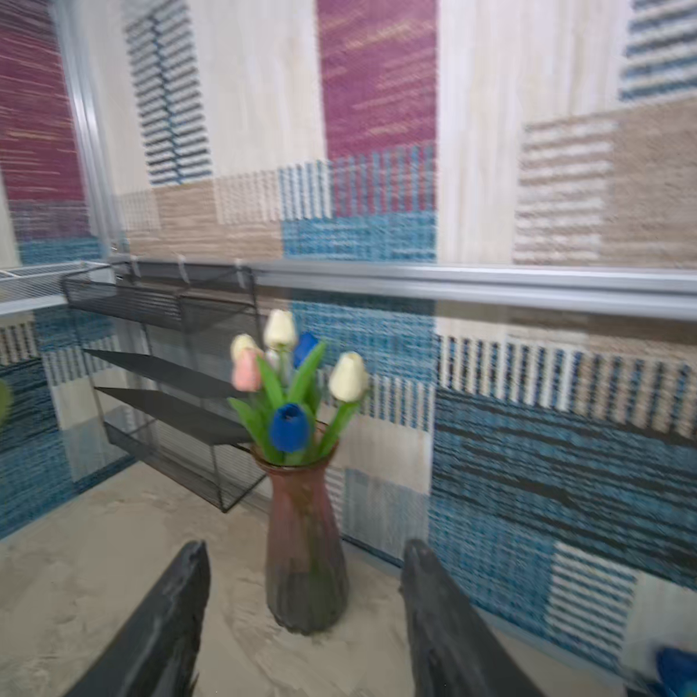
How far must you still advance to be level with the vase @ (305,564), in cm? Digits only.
23

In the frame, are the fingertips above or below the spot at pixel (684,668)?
above

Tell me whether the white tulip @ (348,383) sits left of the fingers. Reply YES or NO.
NO

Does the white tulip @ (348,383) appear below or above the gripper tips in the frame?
above

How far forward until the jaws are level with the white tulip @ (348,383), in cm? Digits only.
25

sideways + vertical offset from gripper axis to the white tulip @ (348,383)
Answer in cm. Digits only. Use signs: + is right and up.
4, -11

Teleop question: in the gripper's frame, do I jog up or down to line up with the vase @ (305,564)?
down

